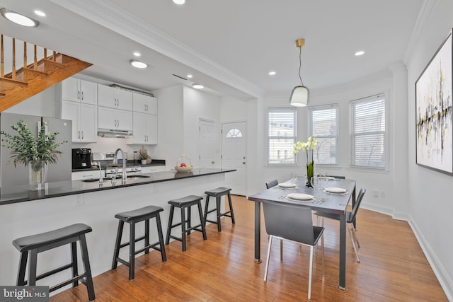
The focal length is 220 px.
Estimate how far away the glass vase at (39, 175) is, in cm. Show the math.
Edges: (31, 164), (31, 190)
Physical size ≈ 24.5 cm
Size in pixels = 190 - 164 = 26 px
Distance = focal length * physical size / size in pixels = 220 * 24.5 / 26 = 207.3 cm
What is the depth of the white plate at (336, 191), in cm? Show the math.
Edges: (324, 189), (346, 191)
Physical size ≈ 27.1 cm
Size in pixels = sqrt((346 - 324)^2 + (191 - 189)^2) = 22 px
Distance = focal length * physical size / size in pixels = 220 * 27.1 / 22 = 271.0 cm
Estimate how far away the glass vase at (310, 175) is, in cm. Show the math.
Edges: (310, 161), (309, 187)
Physical size ≈ 35.2 cm
Size in pixels = sqrt((310 - 309)^2 + (187 - 161)^2) = 26 px
Distance = focal length * physical size / size in pixels = 220 * 35.2 / 26 = 297.8 cm
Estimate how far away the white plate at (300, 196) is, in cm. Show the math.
Edges: (286, 195), (313, 198)
Physical size ≈ 27.8 cm
Size in pixels = sqrt((313 - 286)^2 + (198 - 195)^2) = 27 px
Distance = focal length * physical size / size in pixels = 220 * 27.8 / 27 = 226.5 cm
